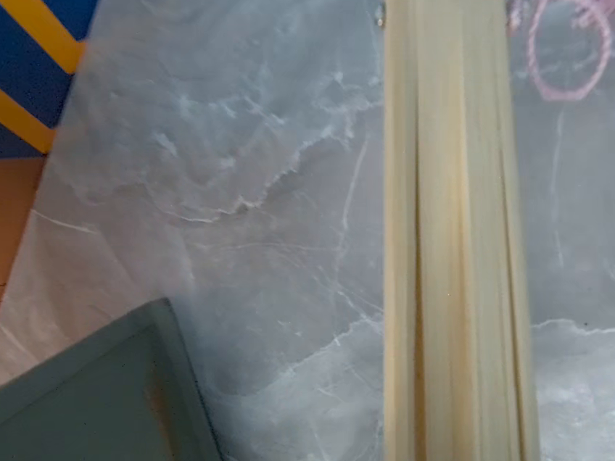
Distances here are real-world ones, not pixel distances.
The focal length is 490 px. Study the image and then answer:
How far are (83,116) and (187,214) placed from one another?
13.1 centimetres

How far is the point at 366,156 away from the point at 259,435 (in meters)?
0.181

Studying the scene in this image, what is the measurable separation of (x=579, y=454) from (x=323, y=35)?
7.47 inches

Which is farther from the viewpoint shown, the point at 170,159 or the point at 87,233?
the point at 87,233

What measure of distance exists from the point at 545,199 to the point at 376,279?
3.33 inches

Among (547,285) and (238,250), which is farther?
(238,250)

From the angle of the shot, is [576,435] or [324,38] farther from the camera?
[324,38]

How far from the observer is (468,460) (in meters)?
0.080

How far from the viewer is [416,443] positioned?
0.085 metres

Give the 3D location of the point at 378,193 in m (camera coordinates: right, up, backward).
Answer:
(0.032, 0.015, -0.210)

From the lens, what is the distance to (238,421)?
31.7 cm

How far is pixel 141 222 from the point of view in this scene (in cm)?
35.7

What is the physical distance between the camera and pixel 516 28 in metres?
0.158

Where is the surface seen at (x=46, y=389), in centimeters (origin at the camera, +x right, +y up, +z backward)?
(-12.7, -7.5, -27.1)

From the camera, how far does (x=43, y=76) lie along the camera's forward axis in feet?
1.245

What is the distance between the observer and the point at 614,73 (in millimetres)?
138

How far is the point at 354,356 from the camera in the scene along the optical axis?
0.773 ft
